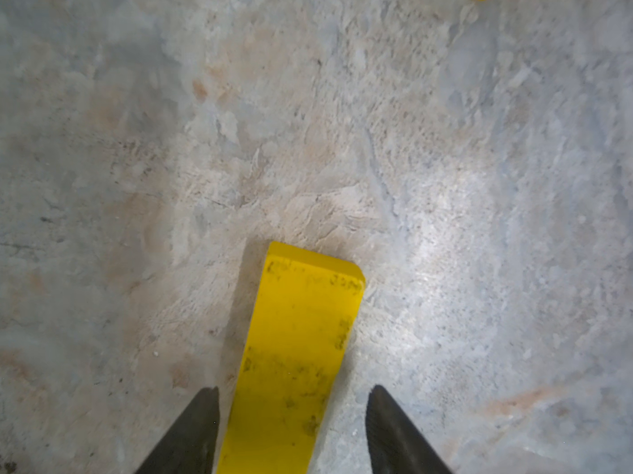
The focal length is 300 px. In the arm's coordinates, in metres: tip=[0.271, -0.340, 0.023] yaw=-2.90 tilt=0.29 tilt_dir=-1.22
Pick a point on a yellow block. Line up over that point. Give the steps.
Yellow block: pixel (311, 286)
Going straight down, the gripper lands at: (294, 395)
Gap right in the image ≈ 0.005 m
Gap up in the image ≈ 0.036 m
Image right, in the arm's axes = (cos(yaw), sin(yaw)) = (cos(-2.90), sin(-2.90)) = (-0.971, -0.239)
Image up, in the arm's axes = (-sin(yaw), cos(yaw)) = (0.239, -0.971)
Move = gap right × image right + gap up × image up = 0.005 × (-0.971, -0.239) + 0.036 × (0.239, -0.971) = (0.004, -0.036) m
Target = tip + move = (0.271, -0.340) + (0.004, -0.036) = (0.275, -0.376) m
Distance to move = √(0.004² + (-0.036)²) = 0.036 m
Lined up before the move (within 0.02 m)? 0.036 ≥ 0.02, so no
